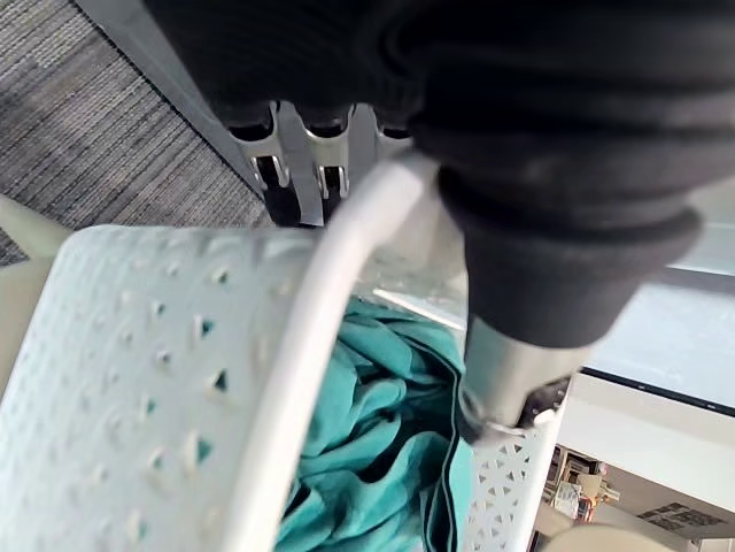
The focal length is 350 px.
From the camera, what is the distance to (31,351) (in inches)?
3.69

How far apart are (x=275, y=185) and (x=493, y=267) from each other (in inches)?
4.86

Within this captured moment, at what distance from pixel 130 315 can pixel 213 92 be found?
0.060 meters

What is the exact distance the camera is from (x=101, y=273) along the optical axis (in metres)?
0.097

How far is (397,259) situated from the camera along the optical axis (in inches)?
3.40

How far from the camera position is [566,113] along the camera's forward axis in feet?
0.134

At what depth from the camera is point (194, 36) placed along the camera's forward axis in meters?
0.055

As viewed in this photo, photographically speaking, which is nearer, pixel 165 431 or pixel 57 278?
pixel 165 431

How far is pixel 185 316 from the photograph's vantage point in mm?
87

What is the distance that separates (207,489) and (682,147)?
0.290 feet

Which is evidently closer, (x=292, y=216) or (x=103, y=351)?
(x=103, y=351)

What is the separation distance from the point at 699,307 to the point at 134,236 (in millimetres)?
422

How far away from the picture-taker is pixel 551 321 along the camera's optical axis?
6.4 cm

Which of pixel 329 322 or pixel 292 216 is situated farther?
pixel 292 216

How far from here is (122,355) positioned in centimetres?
8.5

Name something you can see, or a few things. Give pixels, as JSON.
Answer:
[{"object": "teal cloth", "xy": [379, 460]}]

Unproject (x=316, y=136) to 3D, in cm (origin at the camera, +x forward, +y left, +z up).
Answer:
(14.1, 2.4, 6.2)

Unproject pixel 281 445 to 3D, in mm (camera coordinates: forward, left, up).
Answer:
(63, 17, -29)
